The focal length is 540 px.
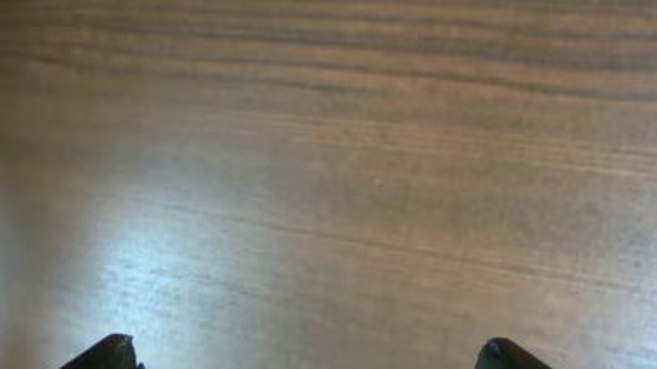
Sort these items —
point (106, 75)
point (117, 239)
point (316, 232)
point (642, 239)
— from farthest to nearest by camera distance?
point (117, 239) > point (106, 75) > point (316, 232) > point (642, 239)

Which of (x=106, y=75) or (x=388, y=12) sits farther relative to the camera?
(x=106, y=75)

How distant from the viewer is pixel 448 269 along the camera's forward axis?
0.235 m

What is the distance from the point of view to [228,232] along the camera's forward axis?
0.274 m

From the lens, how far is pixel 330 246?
0.254 meters

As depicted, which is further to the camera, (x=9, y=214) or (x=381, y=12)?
(x=9, y=214)

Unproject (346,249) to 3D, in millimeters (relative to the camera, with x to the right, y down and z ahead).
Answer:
(8, 30, 251)

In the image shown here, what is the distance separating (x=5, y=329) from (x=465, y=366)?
0.314 m

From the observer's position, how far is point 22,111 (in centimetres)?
30.8

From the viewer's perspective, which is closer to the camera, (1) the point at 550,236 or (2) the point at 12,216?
(1) the point at 550,236

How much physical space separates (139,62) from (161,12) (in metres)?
0.029

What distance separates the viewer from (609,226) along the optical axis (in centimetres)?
20.6

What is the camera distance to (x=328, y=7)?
0.223 meters

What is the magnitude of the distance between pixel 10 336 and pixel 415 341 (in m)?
0.291

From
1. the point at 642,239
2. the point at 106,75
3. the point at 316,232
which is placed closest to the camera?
the point at 642,239

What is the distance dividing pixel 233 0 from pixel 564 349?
0.669 feet

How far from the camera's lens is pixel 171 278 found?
0.978 ft

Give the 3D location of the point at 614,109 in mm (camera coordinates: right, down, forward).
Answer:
(101, -27, 195)

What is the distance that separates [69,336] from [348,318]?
0.200 metres

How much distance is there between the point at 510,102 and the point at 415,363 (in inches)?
4.96

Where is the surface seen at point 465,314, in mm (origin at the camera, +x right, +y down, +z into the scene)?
(59, 56, 238)

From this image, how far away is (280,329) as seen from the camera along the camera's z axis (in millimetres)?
279

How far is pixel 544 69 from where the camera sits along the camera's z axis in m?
0.199
